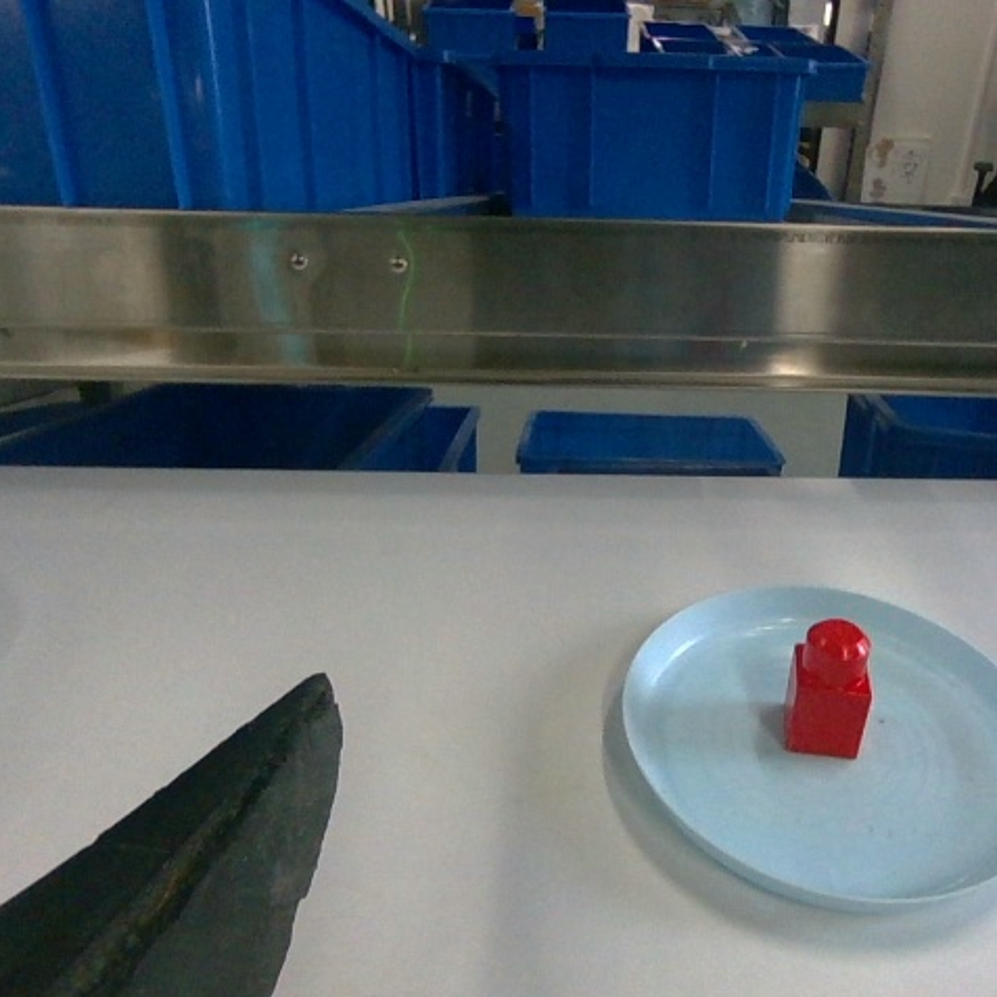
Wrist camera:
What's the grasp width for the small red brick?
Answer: 3.3cm
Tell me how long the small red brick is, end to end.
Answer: 6.0cm
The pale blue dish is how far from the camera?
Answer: 33.1cm
